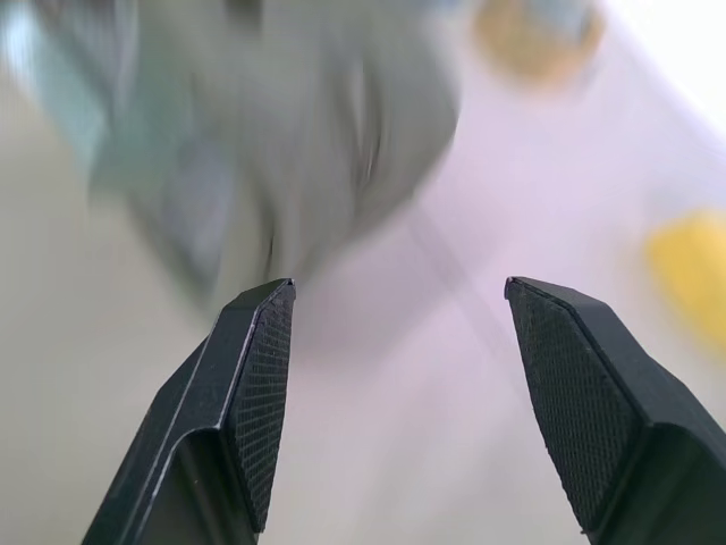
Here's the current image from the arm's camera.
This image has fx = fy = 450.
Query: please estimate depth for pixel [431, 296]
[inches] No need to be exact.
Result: Around 11 in
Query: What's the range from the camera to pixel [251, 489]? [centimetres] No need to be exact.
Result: Around 6 cm
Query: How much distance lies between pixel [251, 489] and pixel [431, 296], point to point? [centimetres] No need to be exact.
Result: Around 23 cm
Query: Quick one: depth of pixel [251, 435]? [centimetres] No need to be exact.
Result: Around 7 cm
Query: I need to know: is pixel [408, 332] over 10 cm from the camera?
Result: Yes
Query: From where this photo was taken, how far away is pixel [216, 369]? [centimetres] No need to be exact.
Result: Around 6 cm
